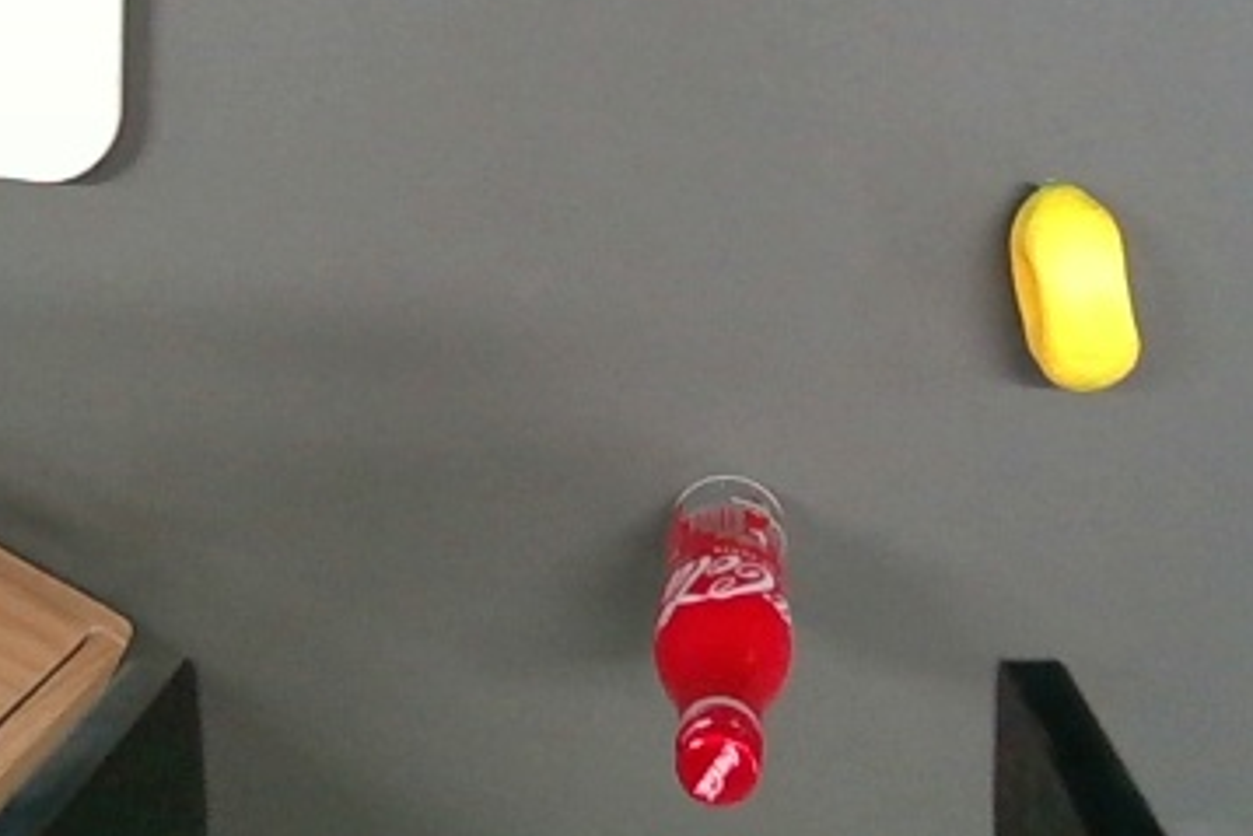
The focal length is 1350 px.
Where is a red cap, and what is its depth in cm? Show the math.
Location: (715, 746)
Edge pixels: (719, 697), (719, 806)
Size in the image = 806 - 697 = 109 px
Physical size ≈ 3.3 cm
Distance from the camera = focal length * physical size / size in the image = 1350 * 3.3 / 109 = 40.9 cm
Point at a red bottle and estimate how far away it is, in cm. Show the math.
Location: (726, 617)
Edge pixels: (656, 641), (789, 641)
Size in the image = 789 - 656 = 133 px
Physical size ≈ 4.8 cm
Distance from the camera = focal length * physical size / size in the image = 1350 * 4.8 / 133 = 48.7 cm
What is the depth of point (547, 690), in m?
0.630
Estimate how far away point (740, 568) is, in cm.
51.7
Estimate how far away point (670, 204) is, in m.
0.583
